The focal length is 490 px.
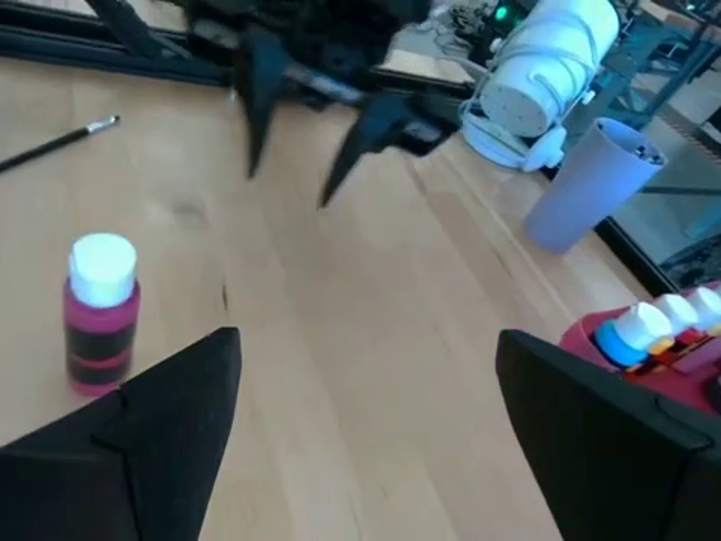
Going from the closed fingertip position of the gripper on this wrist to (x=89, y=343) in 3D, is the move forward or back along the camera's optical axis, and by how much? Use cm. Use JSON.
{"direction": "forward", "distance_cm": 11.3}

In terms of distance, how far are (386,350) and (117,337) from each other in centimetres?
19.5

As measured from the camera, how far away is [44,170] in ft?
1.145

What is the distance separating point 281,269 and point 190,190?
4.16 inches

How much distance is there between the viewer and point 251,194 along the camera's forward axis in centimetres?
42.1

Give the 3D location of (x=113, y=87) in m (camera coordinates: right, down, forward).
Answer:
(-0.236, -0.174, 0.448)

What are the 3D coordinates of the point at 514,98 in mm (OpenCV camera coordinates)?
(179, -202, 581)

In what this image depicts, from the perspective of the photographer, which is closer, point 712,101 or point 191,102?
point 191,102

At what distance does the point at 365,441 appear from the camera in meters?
0.307

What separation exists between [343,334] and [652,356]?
0.826ft

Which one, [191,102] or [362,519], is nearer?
[362,519]

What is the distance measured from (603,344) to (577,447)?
0.998 ft

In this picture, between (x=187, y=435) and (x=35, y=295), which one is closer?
(x=187, y=435)

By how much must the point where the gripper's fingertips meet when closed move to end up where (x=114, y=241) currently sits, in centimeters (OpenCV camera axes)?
(-11.3, -3.1, 10.1)

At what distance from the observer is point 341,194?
47.2 centimetres

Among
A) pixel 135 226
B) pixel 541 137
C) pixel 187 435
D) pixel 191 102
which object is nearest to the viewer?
pixel 187 435

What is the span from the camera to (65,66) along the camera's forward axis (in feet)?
1.445

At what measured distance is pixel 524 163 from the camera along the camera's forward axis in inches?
25.48

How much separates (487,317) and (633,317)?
4.69 inches

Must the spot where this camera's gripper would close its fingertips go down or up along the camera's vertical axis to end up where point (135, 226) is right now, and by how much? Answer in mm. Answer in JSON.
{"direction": "up", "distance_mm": 50}

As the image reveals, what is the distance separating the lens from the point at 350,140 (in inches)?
11.90

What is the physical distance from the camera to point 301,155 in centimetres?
49.0

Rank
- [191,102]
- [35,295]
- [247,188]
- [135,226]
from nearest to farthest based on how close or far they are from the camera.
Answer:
[35,295] < [135,226] < [247,188] < [191,102]

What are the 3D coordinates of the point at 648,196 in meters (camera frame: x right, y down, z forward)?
(1.786, -0.465, 3.145)

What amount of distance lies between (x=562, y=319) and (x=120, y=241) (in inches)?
15.78

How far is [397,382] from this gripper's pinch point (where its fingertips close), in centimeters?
24.7

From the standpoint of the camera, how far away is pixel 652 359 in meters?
0.414
